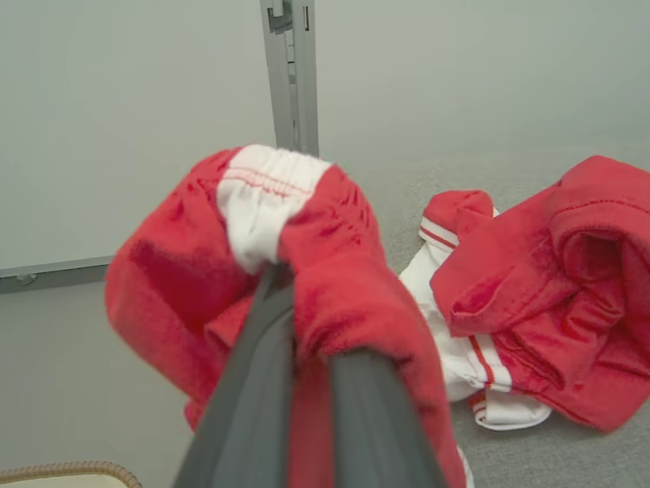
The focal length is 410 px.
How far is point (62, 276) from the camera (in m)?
0.953
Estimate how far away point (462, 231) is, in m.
0.305
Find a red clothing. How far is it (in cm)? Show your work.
Pixel: (564, 278)
Edge pixels: (569, 171), (621, 424)
Size in pixels = sqrt((621 - 569)^2 + (424 - 171)^2) = 258 px
Real size: about 14.1 cm
Depth = focal length * real size / size in pixels = 410 * 14.1 / 258 = 22.4 cm
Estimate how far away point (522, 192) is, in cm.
40.1
